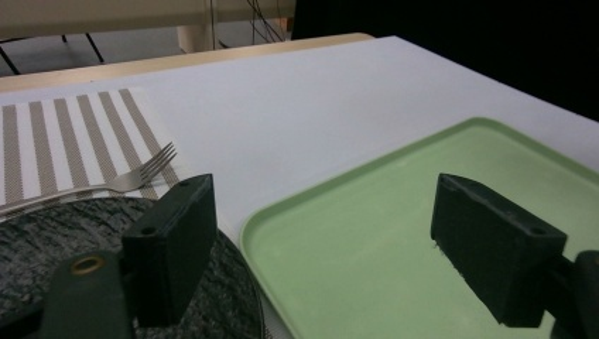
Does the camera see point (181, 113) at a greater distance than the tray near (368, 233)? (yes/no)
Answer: yes
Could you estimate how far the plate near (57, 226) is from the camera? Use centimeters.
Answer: 20.6 centimeters
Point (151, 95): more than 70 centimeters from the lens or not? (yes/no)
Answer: no
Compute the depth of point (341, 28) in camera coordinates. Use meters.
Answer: 1.329 meters
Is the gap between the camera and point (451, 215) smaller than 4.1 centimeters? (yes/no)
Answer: no
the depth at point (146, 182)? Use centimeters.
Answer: 26.9 centimeters
